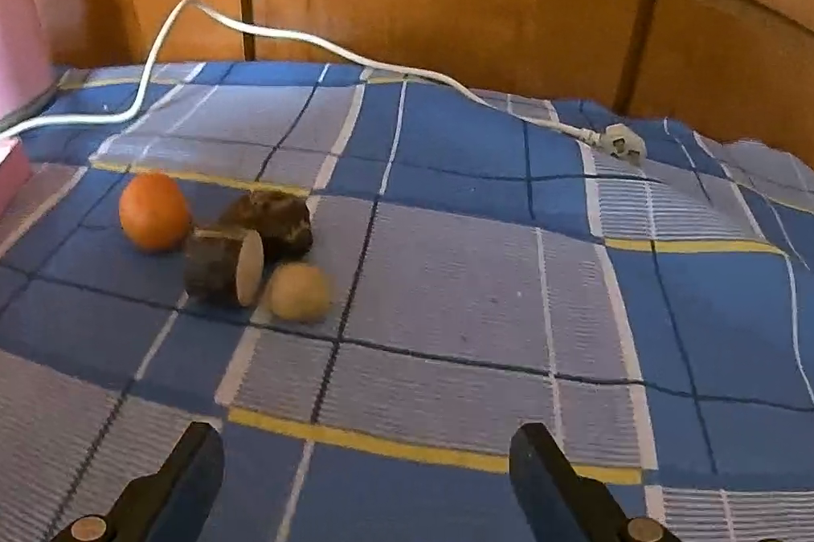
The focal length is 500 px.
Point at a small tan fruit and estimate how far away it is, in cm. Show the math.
Pixel: (300, 291)
Endpoints: (265, 287), (331, 296)
Size in pixels = √((331 - 265)² + (296 - 287)²) = 67 px
True size ≈ 2.9 cm
Depth = focal length · true size / size in pixels = 500 · 2.9 / 67 = 21.6 cm
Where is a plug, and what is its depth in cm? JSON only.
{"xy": [618, 140], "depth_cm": 33.4}
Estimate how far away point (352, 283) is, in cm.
24.0
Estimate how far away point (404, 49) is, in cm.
44.1
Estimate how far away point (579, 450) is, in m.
0.175
